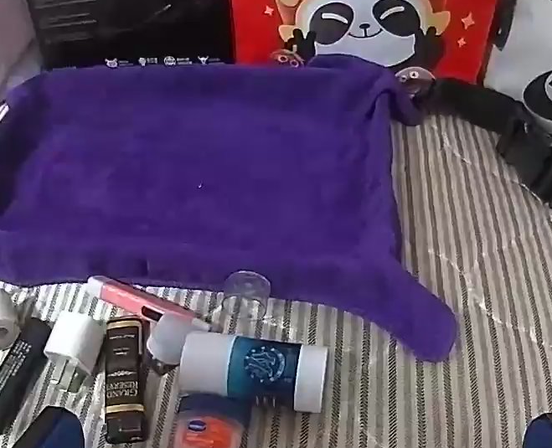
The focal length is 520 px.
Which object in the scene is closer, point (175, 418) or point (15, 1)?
point (175, 418)

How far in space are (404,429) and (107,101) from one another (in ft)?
1.235

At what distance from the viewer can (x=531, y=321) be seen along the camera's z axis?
29.5 cm

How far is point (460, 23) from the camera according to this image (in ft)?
1.333

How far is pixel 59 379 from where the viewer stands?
11.17 inches

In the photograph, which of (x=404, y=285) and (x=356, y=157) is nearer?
(x=404, y=285)

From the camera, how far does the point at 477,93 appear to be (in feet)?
1.391

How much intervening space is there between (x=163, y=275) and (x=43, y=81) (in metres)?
0.273

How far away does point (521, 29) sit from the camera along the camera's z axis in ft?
1.268

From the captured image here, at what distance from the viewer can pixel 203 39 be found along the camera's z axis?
0.470 m

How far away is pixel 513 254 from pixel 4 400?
13.67 inches

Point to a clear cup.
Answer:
(246, 293)

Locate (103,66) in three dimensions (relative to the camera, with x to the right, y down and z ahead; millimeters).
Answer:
(-164, -151, 455)

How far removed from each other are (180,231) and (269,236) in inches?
2.46

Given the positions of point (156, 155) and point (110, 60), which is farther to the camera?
point (110, 60)

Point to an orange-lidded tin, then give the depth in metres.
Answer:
(208, 434), 0.242 metres

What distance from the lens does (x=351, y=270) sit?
28.8 cm

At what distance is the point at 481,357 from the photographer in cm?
28.1

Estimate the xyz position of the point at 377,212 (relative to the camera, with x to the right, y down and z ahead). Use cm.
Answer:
(6.3, -0.8, 31.8)
